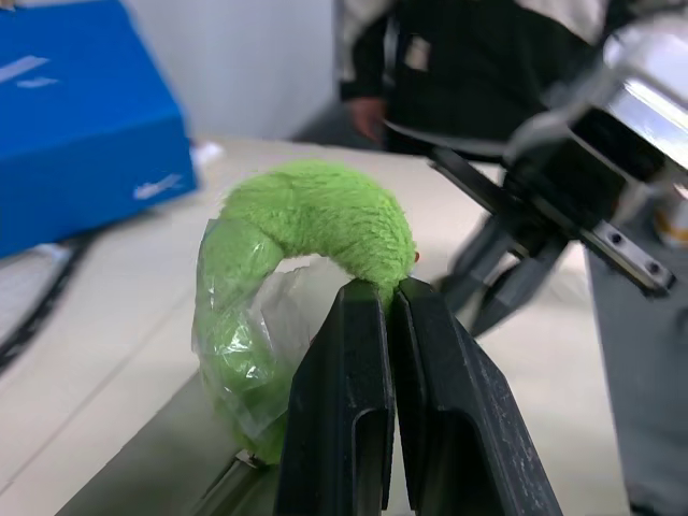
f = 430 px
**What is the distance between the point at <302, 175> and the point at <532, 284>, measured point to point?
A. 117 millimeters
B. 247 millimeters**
A. 117 millimeters

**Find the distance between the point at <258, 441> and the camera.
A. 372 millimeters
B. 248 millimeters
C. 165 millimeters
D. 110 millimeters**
D. 110 millimeters

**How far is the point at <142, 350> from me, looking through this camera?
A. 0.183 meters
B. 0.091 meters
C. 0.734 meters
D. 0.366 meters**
D. 0.366 meters

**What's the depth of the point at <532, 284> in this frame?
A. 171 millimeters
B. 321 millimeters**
A. 171 millimeters

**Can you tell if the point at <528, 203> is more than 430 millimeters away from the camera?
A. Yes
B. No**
B. No

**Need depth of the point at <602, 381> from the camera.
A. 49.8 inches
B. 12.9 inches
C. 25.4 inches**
B. 12.9 inches

